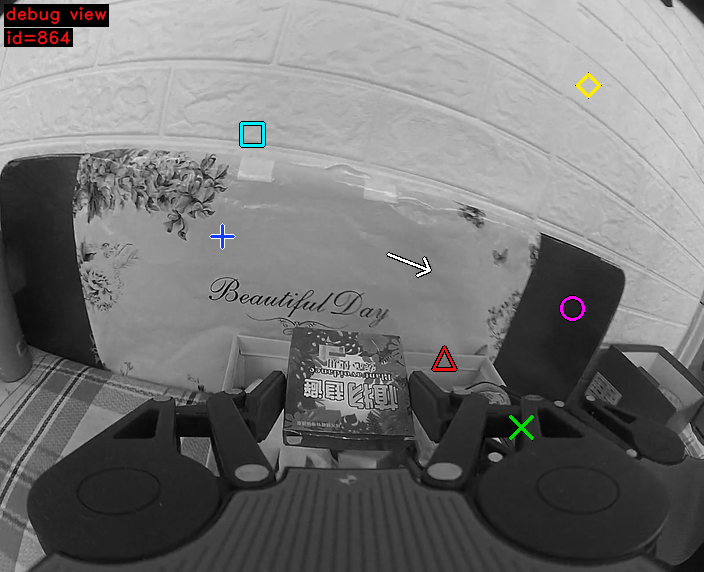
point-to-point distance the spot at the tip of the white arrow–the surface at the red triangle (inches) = 4.0
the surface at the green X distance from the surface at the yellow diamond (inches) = 16.1
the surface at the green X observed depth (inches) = 3.0
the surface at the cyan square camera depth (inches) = 10.1
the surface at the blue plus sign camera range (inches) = 10.5
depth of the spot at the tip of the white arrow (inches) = 12.0
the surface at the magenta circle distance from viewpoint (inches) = 13.9
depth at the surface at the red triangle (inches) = 13.5
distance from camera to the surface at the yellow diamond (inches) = 9.6
